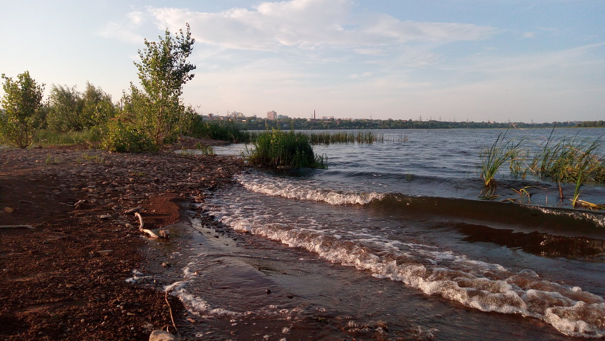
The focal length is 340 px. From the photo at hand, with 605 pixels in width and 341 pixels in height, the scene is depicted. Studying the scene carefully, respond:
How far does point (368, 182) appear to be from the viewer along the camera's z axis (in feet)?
36.6

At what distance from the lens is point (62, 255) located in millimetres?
3828

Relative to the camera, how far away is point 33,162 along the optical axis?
8.07m

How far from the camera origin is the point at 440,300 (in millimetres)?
3484

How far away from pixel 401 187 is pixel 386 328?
297 inches

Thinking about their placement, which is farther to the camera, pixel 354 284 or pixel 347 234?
pixel 347 234

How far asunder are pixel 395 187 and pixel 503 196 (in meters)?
2.81

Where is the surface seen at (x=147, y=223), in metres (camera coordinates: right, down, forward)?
(-2.48, 0.85, 5.46)

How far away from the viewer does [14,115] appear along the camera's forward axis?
1108 cm

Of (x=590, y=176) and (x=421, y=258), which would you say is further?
(x=590, y=176)

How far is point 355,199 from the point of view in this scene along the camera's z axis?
816 centimetres

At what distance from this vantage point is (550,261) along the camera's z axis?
4.60 meters

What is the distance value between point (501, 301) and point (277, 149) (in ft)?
36.0

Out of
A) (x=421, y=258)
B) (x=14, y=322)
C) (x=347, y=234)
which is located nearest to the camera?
(x=14, y=322)

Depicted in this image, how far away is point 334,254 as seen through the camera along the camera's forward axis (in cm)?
477

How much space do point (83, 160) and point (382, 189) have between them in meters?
8.38

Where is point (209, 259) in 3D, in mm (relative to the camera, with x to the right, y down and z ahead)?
(-1146, 1106, 4219)

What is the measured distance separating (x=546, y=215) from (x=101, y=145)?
45.5 ft

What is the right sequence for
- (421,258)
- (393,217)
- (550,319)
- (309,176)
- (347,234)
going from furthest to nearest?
(309,176) > (393,217) > (347,234) > (421,258) > (550,319)

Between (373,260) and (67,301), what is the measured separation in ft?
10.8

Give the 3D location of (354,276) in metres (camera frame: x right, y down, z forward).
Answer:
(0.62, 1.26, 4.05)

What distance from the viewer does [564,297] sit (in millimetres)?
3465

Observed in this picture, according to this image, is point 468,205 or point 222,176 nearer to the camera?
point 468,205
